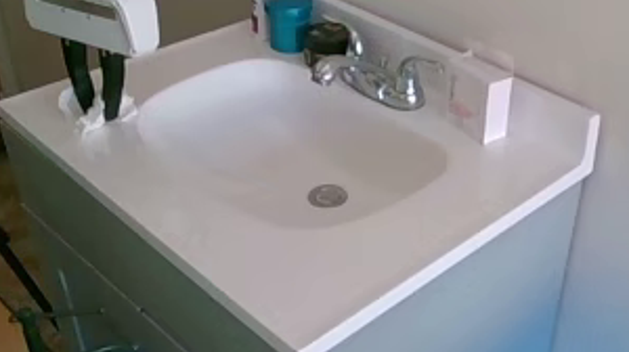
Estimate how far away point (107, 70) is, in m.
0.979
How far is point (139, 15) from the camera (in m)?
0.923
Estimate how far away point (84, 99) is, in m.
1.036
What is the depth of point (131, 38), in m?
0.922
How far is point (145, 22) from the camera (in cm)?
93.1
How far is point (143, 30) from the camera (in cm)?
93.1
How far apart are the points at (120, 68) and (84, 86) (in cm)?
7.4
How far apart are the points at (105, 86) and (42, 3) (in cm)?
12.6
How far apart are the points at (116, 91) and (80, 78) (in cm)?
5.9
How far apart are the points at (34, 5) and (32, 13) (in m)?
0.013
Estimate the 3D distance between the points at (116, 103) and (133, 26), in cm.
13.1
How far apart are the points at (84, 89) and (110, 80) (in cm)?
6.7
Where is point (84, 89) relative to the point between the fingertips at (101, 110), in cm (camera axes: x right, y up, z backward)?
-2.0, 2.6, 0.2
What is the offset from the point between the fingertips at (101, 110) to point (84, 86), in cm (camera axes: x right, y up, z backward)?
-2.0, 2.9, 0.3
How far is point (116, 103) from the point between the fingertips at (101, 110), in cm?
3.6
